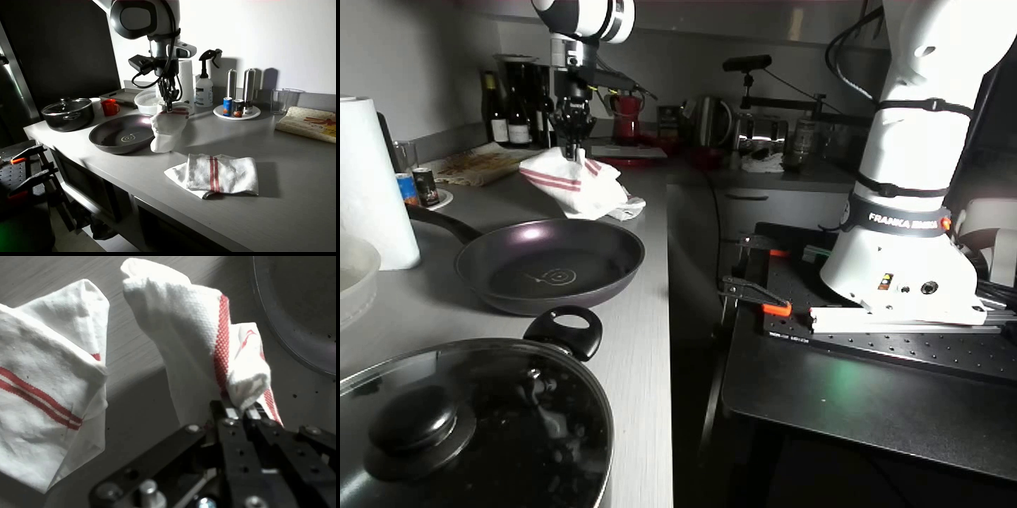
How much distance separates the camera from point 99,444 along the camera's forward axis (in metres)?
0.357

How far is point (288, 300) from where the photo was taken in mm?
297

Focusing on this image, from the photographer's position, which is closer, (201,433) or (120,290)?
(201,433)

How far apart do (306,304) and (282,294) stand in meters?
0.034

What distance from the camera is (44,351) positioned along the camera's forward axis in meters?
0.300

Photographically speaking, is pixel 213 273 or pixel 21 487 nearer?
pixel 213 273

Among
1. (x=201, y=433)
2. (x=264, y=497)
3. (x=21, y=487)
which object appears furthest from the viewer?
(x=21, y=487)

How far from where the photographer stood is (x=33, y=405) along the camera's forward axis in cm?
32.4

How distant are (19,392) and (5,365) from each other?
35 mm

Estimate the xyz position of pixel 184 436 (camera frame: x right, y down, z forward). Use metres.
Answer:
(0.007, 0.025, 0.116)

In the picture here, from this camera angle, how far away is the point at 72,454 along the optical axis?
1.180 ft

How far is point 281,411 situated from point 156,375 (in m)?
0.182

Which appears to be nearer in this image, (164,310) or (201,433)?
(201,433)

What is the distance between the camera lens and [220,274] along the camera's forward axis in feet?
0.949

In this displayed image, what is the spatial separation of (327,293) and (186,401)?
0.792 ft

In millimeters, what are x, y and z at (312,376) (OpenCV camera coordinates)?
(195, -8, 334)

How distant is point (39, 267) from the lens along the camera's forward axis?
29.8cm

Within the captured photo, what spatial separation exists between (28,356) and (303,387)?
0.348 metres

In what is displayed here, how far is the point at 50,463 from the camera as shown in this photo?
351 millimetres

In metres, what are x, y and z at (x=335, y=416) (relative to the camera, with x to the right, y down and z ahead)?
(0.242, 0.050, 0.355)

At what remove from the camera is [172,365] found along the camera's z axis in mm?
179

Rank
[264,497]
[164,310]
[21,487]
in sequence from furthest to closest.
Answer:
[21,487] → [164,310] → [264,497]

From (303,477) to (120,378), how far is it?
0.272 metres
